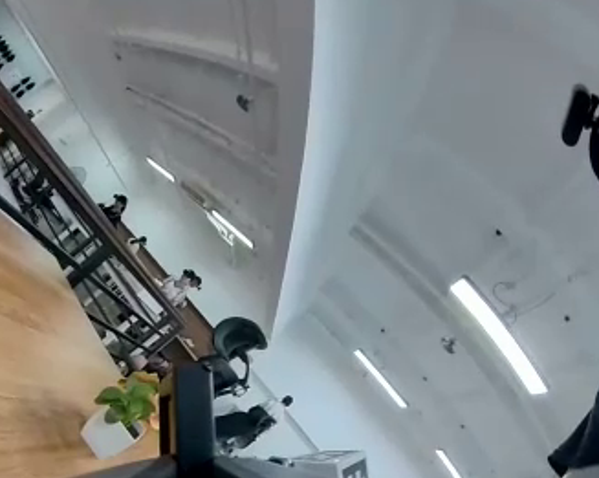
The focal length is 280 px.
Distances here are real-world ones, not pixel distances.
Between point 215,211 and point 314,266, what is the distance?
263.2cm

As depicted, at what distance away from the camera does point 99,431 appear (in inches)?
8.97

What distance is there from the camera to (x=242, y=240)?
5355 millimetres

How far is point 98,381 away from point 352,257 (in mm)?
3865

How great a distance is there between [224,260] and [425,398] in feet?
14.495

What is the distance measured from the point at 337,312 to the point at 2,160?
20.998 ft

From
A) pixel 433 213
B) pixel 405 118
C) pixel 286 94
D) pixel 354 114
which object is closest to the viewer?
pixel 286 94

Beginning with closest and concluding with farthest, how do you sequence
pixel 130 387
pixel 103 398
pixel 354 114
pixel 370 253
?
pixel 103 398, pixel 130 387, pixel 354 114, pixel 370 253

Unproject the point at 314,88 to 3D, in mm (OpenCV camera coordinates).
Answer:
(109, -754, 1459)

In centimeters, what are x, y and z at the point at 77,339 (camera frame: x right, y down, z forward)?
(-46.9, 19.9, 43.6)

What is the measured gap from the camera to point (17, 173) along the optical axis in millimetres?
2926

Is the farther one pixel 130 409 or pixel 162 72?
pixel 162 72

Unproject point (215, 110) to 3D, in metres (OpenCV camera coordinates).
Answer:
(-1.135, -2.003, 4.161)

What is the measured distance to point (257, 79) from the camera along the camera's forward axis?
332.1 centimetres

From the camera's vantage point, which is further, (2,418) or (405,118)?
(405,118)

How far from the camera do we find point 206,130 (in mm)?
4556

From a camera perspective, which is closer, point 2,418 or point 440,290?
point 2,418

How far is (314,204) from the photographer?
2.423m

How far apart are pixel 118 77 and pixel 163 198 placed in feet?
8.779

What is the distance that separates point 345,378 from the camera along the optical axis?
16.511ft

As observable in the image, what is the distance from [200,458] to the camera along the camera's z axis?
0.074m

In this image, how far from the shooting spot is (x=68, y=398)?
10.02 inches

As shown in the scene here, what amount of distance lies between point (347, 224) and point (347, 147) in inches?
56.67
